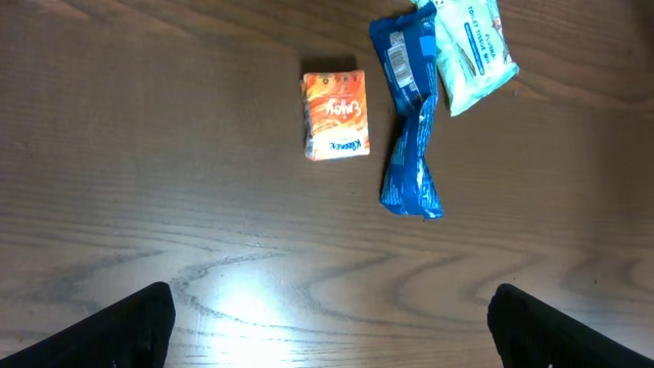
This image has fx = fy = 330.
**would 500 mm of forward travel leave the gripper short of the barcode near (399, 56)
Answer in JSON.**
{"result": false}

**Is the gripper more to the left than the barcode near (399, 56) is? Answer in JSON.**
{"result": true}

